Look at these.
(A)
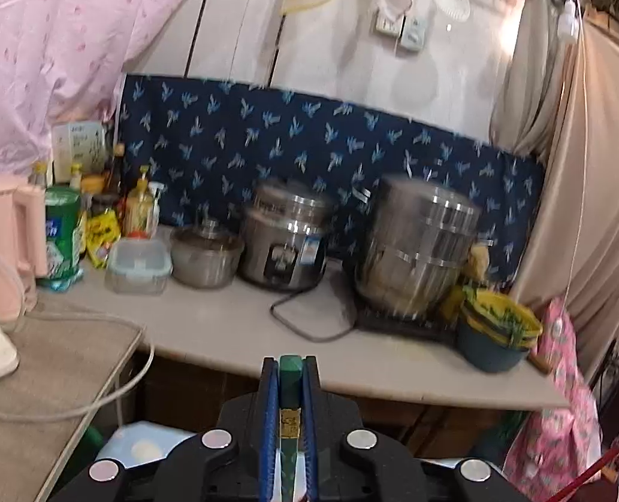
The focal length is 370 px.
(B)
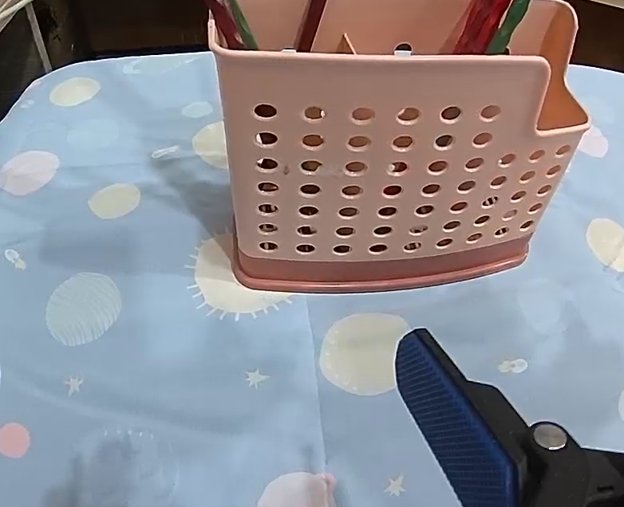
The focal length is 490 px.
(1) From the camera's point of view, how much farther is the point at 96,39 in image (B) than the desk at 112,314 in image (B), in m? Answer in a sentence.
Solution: The depth gap between the desk at 112,314 in image (B) and the farther point at 96,39 in image (B) is 0.408 m.
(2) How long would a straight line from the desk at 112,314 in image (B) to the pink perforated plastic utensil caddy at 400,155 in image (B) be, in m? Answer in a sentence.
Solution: The pink perforated plastic utensil caddy at 400,155 in image (B) lies at a distance from the desk at 112,314 in image (B) of about 0.174 m.
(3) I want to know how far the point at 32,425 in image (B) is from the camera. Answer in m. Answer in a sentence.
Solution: The camera is separated from the point at 32,425 in image (B) by 0.213 m.
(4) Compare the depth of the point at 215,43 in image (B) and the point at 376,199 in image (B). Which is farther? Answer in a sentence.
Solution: Of the point at 215,43 in image (B) and the point at 376,199 in image (B), the one sitting further away is the point at 376,199 in image (B).
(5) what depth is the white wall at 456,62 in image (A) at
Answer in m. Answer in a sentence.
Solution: The camera is separated from the white wall at 456,62 in image (A) by 1.130 m.
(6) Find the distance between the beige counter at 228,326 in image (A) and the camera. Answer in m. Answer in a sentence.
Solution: Measured from the camera, the beige counter at 228,326 in image (A) is 0.759 m away.
